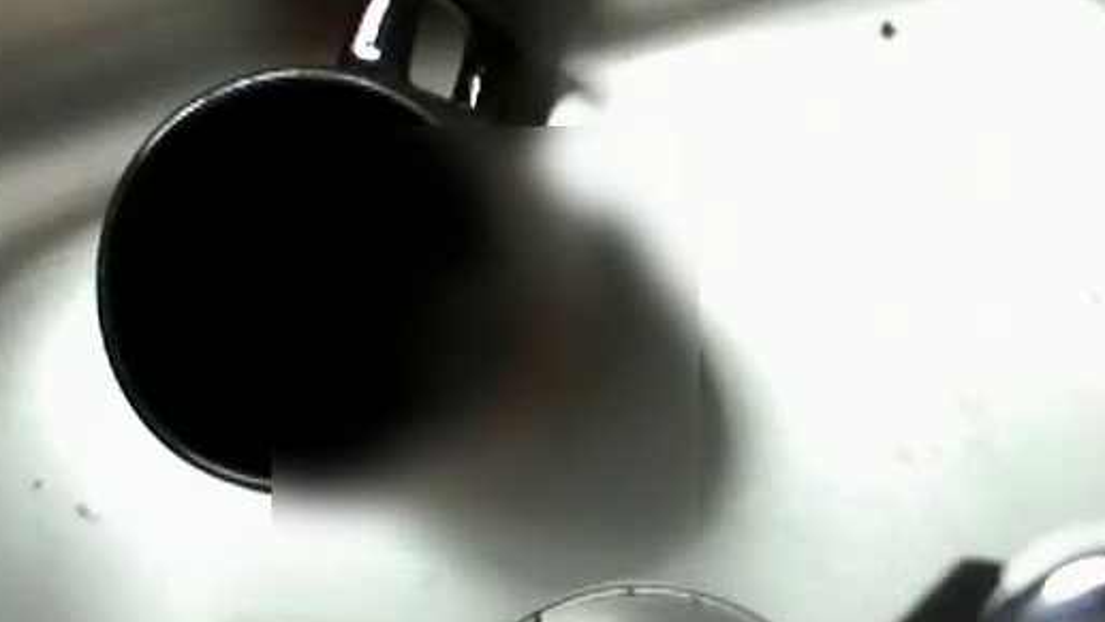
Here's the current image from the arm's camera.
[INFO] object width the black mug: 0.092 m
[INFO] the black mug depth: 0.325 m
